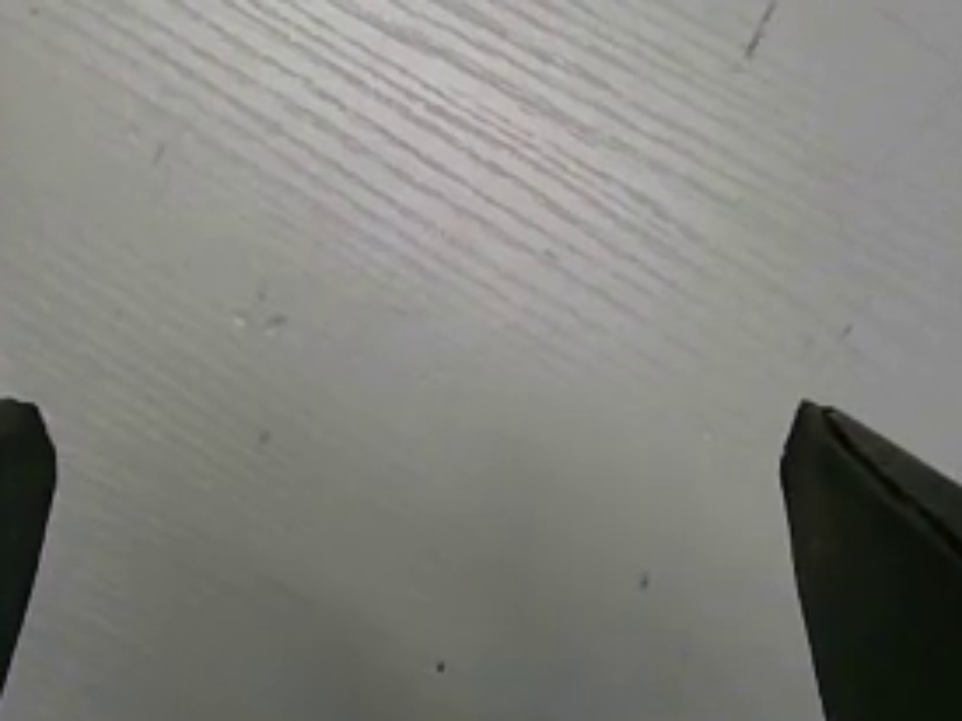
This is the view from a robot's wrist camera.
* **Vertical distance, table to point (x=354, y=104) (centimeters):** 0.0
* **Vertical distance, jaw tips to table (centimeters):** 12.6
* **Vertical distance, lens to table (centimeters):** 27.5
